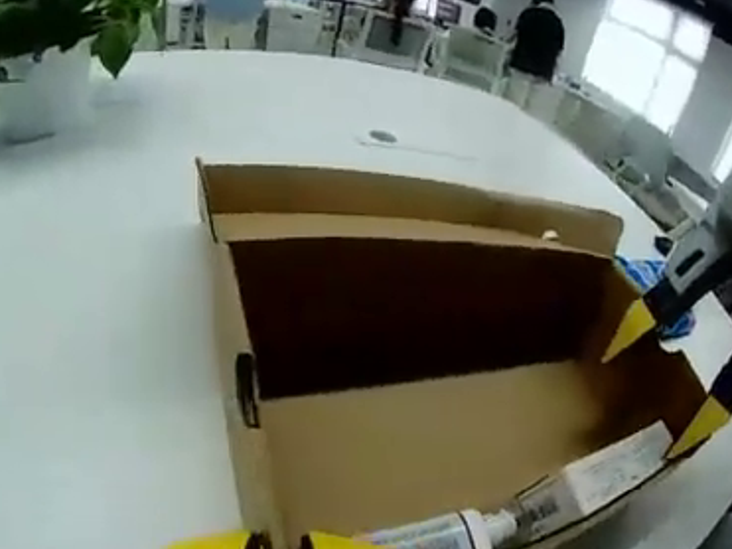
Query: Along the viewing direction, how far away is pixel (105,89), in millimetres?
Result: about 567 mm
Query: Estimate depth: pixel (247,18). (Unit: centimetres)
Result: about 230.2 cm
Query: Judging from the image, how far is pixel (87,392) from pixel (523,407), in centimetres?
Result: about 28.0 cm
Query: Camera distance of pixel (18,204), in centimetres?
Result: about 29.3 cm
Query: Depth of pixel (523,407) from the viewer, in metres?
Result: about 0.267 m
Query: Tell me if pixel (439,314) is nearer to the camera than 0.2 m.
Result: no
